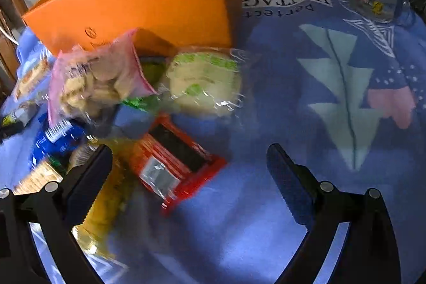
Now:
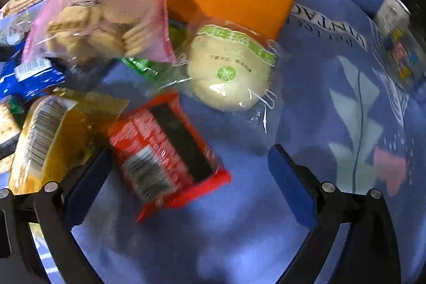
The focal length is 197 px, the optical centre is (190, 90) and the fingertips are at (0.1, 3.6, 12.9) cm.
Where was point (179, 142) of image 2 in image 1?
[173, 147]
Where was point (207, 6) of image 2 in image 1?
[172, 38]
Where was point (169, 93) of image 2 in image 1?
[161, 116]
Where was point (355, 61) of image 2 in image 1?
[320, 22]
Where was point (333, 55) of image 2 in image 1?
[297, 26]
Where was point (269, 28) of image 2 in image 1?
[225, 35]
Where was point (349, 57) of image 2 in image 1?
[312, 22]
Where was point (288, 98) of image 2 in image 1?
[260, 87]
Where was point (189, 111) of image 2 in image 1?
[181, 125]
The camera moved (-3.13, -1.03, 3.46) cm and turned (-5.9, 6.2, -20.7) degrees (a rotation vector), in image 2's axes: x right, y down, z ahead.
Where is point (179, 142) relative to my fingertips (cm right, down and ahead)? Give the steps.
In image 1: (173, 147)
Lens distortion: small
With the camera's turn undone = (173, 147) rotated by (5.9, -6.2, 20.7) degrees = (137, 114)
Disparity in x = 137 − 179 = -42 px
Pixels from centre = 137 − 190 = -53 px
Depth = (focal length × move right − pixels from centre × move ahead) / disparity = (197 × (-3.13) − (-53) × 3.46) / (-42) = (-616.61 − (-183.38)) / (-42) = -433.23 / (-42) = 10.3 cm
Right of the camera = (x − centre x) × depth / focal length = (179 − 190) × 10.3 / 197 = -0.6 cm
Down from the camera = (y − centre y) × depth / focal length = (142 − 90) × 10.3 / 197 = 2.7 cm
Offset = (right, down, depth) − fingertips = (-0.6, 2.7, 10.3) − (0.1, 3.6, 12.9) = (-0.7, -0.9, -2.6) cm
Between the fingers? maybe
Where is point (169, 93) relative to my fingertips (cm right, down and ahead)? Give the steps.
In image 1: (161, 116)
Lens distortion: small
With the camera's turn undone = (161, 116) rotated by (5.9, -6.2, 20.7) degrees = (136, 80)
Disparity in x = 136 − 169 = -33 px
Pixels from centre = 136 − 190 = -54 px
Depth = (focal length × move right − pixels from centre × move ahead) / disparity = (197 × (-3.13) − (-54) × 3.46) / (-33) = (-616.61 − (-186.84)) / (-33) = -429.77 / (-33) = 13.0 cm
Right of the camera = (x − centre x) × depth / focal length = (169 − 190) × 13.0 / 197 = -1.4 cm
Down from the camera = (y − centre y) × depth / focal length = (93 − 90) × 13.0 / 197 = 0.2 cm
Offset = (right, down, depth) − fingertips = (-1.4, 0.2, 13.0) − (0.1, 3.6, 12.9) = (-1.5, -3.4, 0.1) cm
Between the fingers? no
